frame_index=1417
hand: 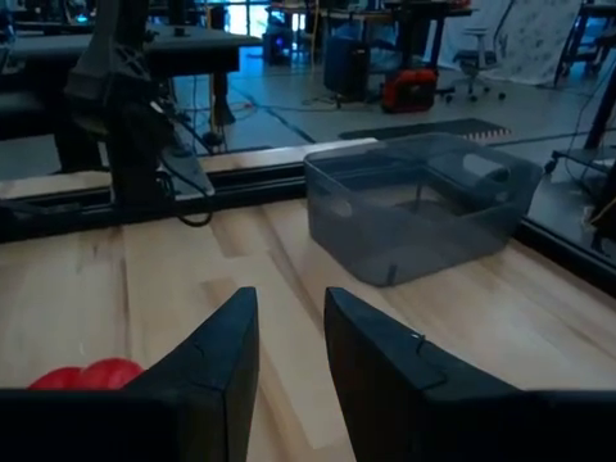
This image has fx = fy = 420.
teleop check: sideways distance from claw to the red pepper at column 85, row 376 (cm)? 9.3 centimeters to the left, approximately.
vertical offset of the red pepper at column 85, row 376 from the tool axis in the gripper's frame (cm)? Around 7.9 centimeters down, I think.
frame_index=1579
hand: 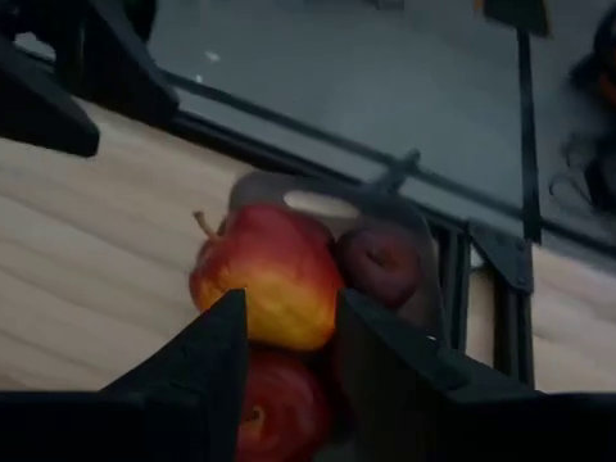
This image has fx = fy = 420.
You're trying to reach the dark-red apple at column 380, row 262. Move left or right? From what I can see, right.
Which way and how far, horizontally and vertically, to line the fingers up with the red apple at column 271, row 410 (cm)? Jog 0.3 centimeters to the left and 9.6 centimeters down.
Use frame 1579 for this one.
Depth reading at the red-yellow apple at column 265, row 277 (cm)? The red-yellow apple at column 265, row 277 sits about 20.6 centimeters away.
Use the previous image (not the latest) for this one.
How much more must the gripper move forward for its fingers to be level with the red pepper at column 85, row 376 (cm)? 6.7 centimeters along the approach axis.
